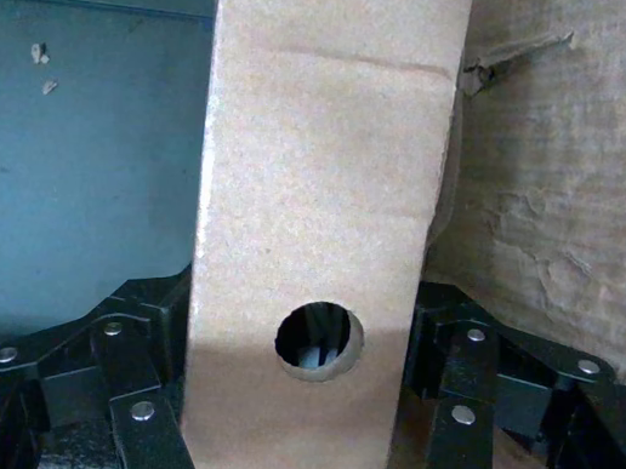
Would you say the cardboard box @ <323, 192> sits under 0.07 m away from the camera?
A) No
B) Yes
A

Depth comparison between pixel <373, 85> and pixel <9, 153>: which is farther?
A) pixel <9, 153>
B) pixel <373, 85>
A

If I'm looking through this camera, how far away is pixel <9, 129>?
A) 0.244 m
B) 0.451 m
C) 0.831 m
A

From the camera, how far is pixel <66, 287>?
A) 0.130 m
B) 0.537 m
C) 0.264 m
C

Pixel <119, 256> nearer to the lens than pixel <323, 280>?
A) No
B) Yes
A

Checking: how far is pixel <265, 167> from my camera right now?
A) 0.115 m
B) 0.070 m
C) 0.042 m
A

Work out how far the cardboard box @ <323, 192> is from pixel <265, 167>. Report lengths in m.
0.014 m.

